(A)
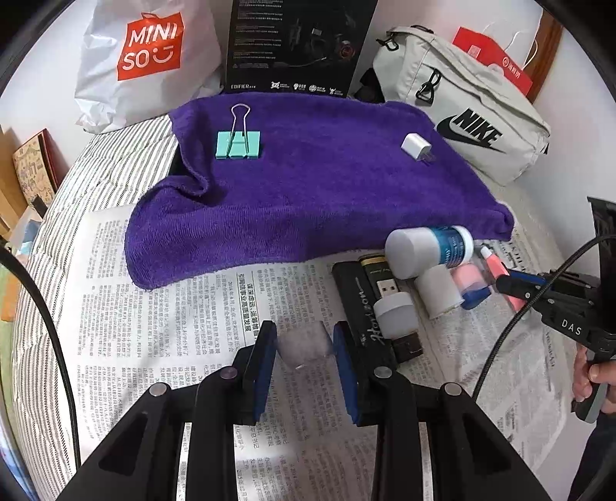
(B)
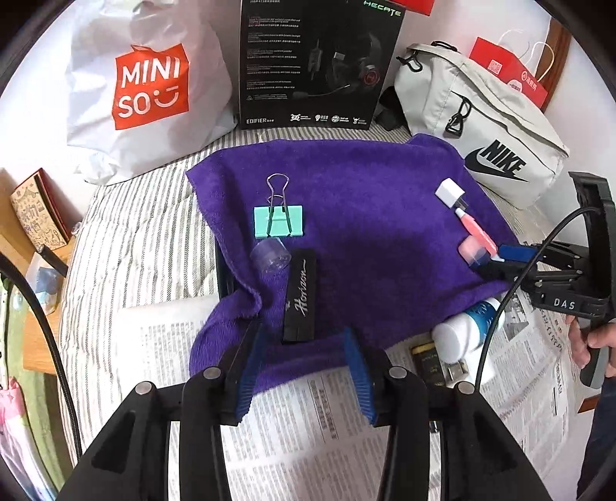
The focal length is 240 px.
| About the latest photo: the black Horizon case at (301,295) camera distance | 0.165 m |
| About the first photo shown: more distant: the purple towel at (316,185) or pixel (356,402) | the purple towel at (316,185) |
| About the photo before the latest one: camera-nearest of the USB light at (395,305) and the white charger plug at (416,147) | the USB light |
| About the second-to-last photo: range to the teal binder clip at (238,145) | 0.197 m |
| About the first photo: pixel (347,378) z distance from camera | 0.083 m |
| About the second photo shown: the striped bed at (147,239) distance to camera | 0.198 m |
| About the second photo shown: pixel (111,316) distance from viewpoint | 0.156 m |
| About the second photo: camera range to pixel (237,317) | 0.138 m |
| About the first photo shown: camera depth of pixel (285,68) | 0.274 m |
